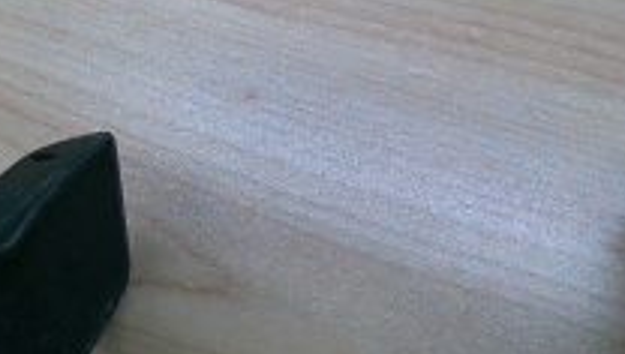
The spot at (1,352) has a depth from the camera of 63 mm.
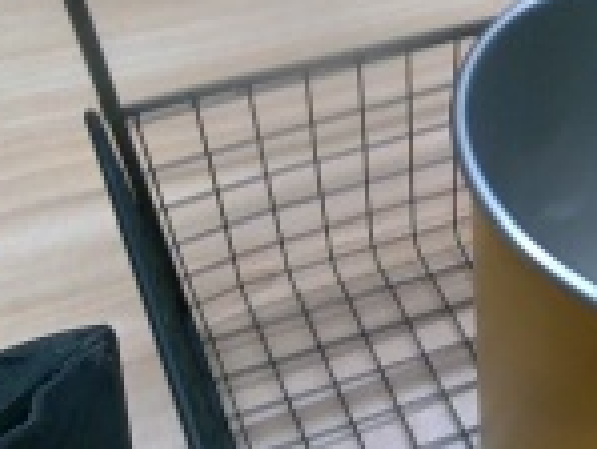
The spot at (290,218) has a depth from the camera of 276 mm.
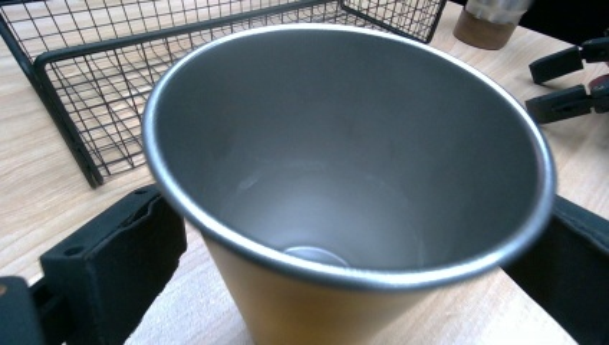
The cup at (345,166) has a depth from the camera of 122 mm.
